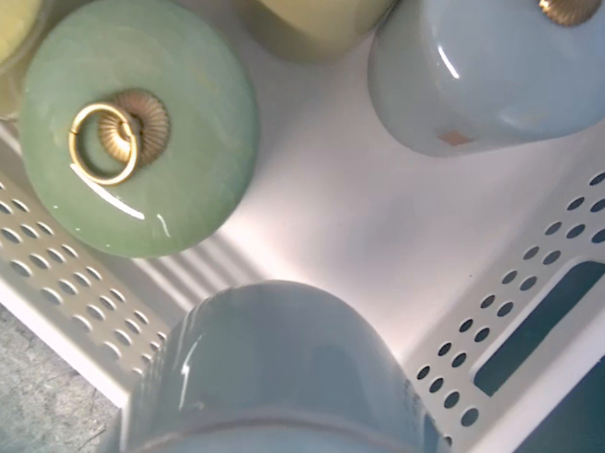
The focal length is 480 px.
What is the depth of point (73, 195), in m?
0.154
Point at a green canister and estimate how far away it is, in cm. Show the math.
Location: (137, 121)
Opposite edges: (20, 109), (257, 144)
Size in the image = sqrt((257 - 20)^2 + (144 - 109)^2) = 240 px
Physical size ≈ 7.6 cm
Distance from the camera = focal length * physical size / size in the image = 480 * 7.6 / 240 = 15.2 cm
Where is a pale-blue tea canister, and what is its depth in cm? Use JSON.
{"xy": [517, 39], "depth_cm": 15.3}
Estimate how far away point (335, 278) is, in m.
0.253
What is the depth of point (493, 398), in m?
0.200
